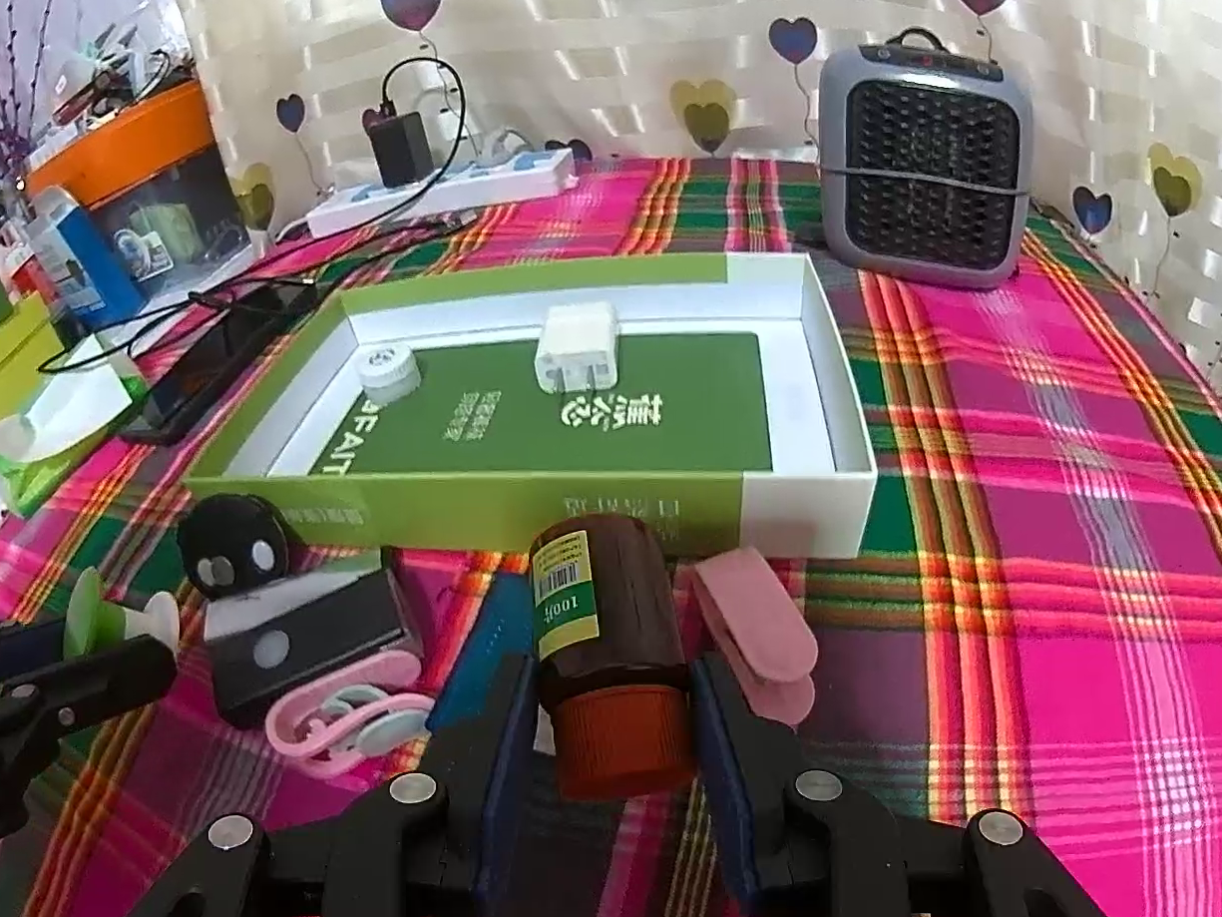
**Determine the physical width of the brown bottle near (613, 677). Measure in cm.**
roughly 2.7 cm

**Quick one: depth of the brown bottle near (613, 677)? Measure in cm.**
10.9 cm from the camera.

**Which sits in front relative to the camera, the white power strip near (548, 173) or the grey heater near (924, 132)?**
Going with the grey heater.

